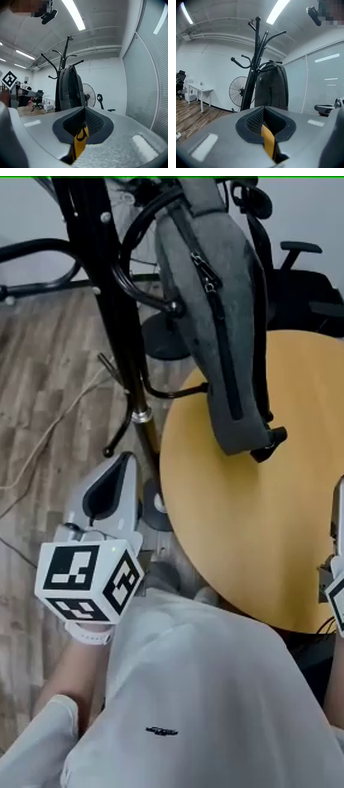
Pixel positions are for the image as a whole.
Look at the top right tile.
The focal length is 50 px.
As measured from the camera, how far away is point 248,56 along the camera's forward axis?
1854 millimetres

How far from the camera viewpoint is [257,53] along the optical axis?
229 mm

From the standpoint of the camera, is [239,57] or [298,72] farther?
[239,57]

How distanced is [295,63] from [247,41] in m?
1.774

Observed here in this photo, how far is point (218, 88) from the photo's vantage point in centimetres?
153.2

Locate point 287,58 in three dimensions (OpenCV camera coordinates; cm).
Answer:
(105.1, -99.3, 165.4)

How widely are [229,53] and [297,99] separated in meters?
2.791

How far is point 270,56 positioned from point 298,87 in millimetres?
1767

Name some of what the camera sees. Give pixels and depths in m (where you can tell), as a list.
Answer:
- backpack (270,86)
- floor fan (239,93)
- rack (255,59): 0.243 m

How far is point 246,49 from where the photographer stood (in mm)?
1816

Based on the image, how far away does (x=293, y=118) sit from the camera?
0.055 metres

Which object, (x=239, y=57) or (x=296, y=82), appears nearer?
(x=296, y=82)

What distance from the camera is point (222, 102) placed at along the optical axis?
152.6 centimetres

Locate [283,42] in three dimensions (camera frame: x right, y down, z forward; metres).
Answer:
(1.010, -1.825, 1.632)

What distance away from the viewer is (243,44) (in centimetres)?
177.2

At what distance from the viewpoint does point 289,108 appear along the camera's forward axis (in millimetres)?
1179

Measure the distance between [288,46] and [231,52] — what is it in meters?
2.379

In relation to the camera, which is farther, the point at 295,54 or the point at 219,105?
the point at 219,105
